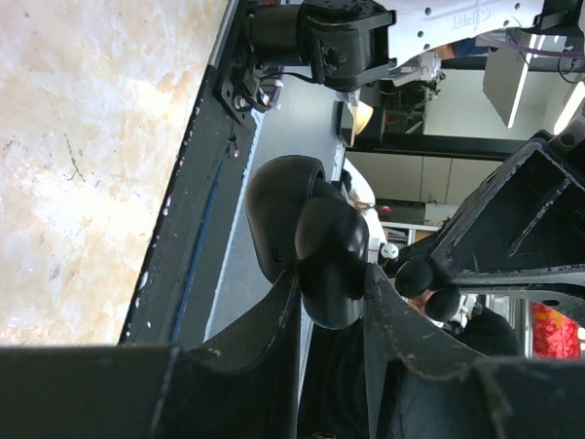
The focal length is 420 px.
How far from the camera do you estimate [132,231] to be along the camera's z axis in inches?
12.99

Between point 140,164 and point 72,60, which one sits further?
point 140,164

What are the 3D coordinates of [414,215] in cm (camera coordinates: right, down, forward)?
(133.7, -4.3, 450.6)

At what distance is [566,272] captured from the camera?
16.5 cm

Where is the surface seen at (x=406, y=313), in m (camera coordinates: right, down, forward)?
(0.027, 0.022, 0.096)

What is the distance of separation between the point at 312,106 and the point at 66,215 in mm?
533

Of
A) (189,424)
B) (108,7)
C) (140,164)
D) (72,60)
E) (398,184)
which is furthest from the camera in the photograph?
(398,184)

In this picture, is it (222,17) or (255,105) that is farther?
(255,105)

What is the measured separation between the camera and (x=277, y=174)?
0.444 feet

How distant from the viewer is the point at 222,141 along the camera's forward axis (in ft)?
1.446

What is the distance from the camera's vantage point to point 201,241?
41.8 cm

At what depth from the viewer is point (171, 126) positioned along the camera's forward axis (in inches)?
14.28

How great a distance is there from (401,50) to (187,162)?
0.241 m

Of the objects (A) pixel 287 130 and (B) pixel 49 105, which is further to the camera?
(A) pixel 287 130

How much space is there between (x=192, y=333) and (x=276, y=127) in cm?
29.8

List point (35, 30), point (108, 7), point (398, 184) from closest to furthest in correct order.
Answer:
point (35, 30)
point (108, 7)
point (398, 184)

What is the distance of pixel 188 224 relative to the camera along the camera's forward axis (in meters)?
0.401

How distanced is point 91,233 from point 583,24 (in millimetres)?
471

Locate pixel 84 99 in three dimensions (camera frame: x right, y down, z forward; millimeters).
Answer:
(-129, -74, 274)

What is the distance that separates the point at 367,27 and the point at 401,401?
0.395m

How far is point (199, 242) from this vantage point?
417mm

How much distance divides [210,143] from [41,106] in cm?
18.4

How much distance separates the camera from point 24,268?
24.8cm
